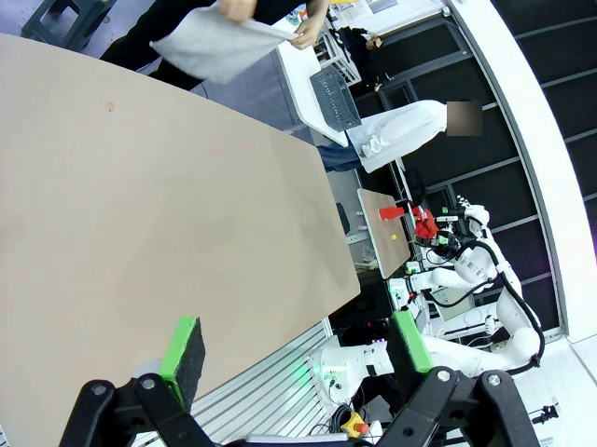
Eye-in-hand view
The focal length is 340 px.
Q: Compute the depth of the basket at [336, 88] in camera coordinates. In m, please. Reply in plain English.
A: Approximately 1.50 m.
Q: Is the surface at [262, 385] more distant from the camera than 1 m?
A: No.
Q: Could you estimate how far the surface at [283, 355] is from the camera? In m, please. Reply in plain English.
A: It's roughly 0.93 m from the lens.
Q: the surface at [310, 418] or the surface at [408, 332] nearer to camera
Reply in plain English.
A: The surface at [408, 332] is closer to the camera.
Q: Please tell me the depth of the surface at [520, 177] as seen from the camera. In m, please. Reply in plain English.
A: Roughly 3.20 m from the viewpoint.
